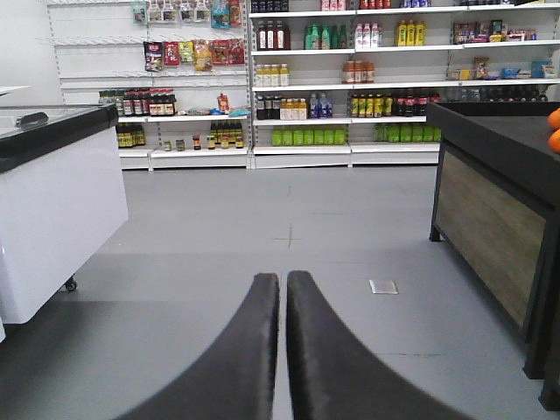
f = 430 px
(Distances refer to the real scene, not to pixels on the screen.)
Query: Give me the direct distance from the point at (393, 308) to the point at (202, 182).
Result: 2.19 meters
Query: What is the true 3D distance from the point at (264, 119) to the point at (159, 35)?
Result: 1.24 meters
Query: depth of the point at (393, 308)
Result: 1.80 meters
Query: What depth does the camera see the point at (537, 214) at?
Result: 1.33 meters
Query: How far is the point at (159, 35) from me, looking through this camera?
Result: 4.02 meters
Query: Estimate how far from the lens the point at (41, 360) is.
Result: 1.56 meters
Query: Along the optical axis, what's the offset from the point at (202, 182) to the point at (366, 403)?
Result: -3.54 meters
